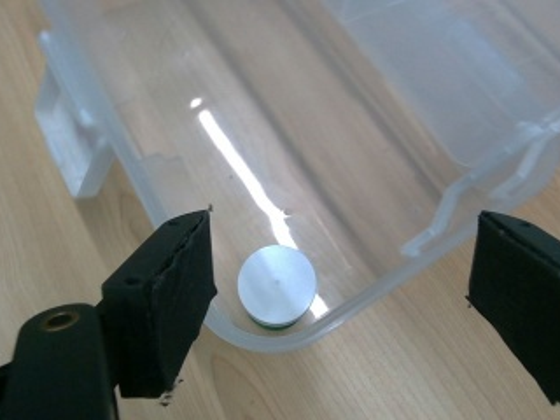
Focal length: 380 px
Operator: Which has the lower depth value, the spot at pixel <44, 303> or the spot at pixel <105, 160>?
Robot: The spot at pixel <105, 160>
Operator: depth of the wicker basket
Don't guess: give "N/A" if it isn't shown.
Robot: N/A
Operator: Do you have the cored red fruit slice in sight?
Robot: No
